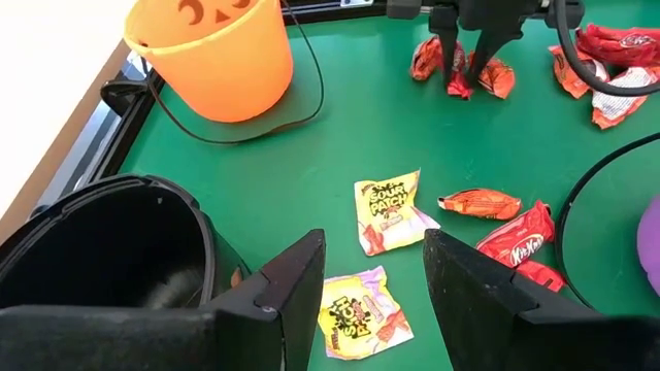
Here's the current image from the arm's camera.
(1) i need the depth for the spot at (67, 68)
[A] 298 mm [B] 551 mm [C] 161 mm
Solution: B
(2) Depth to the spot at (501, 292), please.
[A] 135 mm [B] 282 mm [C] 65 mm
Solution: C
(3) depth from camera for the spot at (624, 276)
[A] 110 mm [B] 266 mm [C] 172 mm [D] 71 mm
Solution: B
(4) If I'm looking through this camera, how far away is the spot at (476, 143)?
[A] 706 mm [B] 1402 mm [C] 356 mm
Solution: C
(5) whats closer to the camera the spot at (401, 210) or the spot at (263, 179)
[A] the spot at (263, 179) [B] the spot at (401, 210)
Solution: B
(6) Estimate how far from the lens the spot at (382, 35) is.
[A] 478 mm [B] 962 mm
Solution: A
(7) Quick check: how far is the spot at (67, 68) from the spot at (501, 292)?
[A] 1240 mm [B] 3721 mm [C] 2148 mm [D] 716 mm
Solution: D
